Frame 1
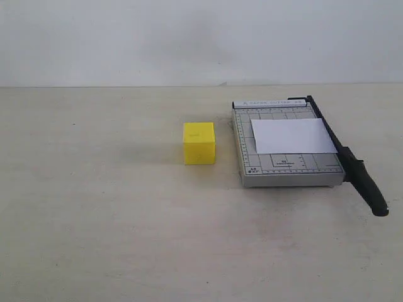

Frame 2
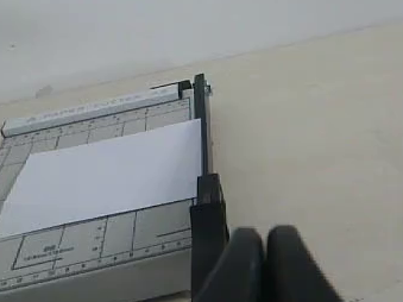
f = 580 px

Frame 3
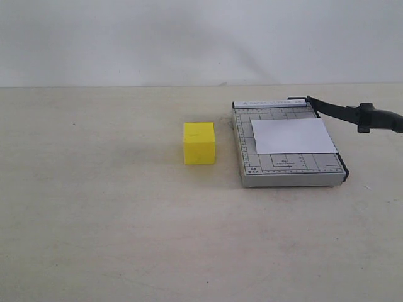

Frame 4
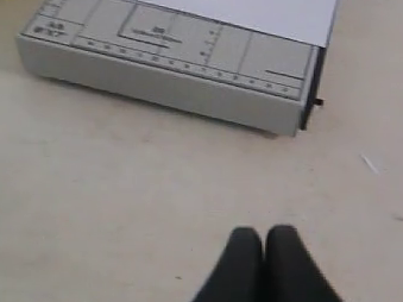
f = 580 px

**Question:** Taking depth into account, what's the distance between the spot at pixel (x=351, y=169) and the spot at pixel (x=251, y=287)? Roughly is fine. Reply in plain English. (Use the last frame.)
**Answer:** The vector from the spot at pixel (x=351, y=169) to the spot at pixel (x=251, y=287) has a length of 0.27 meters.

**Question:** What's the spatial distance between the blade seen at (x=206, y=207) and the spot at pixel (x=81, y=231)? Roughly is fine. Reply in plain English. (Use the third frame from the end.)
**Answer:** From the blade seen at (x=206, y=207) to the spot at pixel (x=81, y=231) it is 0.11 meters.

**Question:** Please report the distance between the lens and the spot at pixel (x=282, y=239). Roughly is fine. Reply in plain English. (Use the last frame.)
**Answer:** The estimated depth of the spot at pixel (x=282, y=239) from the camera is 0.11 meters.

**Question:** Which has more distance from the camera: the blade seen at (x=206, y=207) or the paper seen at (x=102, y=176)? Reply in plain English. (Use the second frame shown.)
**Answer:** Of the paper seen at (x=102, y=176) and the blade seen at (x=206, y=207), the one farther from the camera is the paper.

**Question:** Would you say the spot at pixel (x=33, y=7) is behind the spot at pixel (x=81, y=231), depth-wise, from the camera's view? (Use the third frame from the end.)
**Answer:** Yep.

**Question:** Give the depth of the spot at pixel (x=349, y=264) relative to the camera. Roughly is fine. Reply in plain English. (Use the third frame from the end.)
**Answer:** Relative to the camera, the spot at pixel (x=349, y=264) sits at a depth of 0.38 meters.

